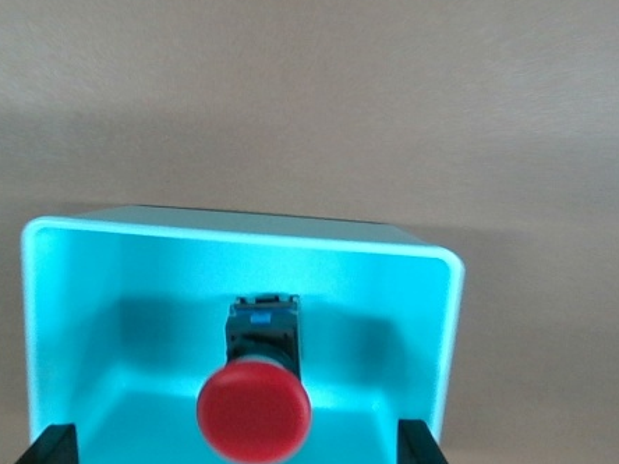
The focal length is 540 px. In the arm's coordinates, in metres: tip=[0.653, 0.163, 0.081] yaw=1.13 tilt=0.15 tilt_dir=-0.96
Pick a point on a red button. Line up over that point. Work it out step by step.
Red button: at (253, 406)
Going straight down, the gripper lands at: (246, 409)
Gap right in the picture ≈ 0.003 m
Gap up in the picture ≈ 0.001 m
Picture right, in the arm's axes = (cos(yaw), sin(yaw)) = (cos(1.13), sin(1.13)) = (0.427, 0.904)
Picture up, in the arm's axes = (-sin(yaw), cos(yaw)) = (-0.904, 0.427)
Move = gap right × picture right + gap up × picture up = 0.003 × (0.427, 0.904) + 0.001 × (-0.904, 0.427) = (0.000, 0.003) m
Target = tip + move = (0.653, 0.163) + (0.000, 0.003) = (0.653, 0.166) m
Length of the move = √(0.000² + 0.003²) = 0.003 m
Lined up to begin with (within 0.02 m)? 0.003 < 0.02, so yes
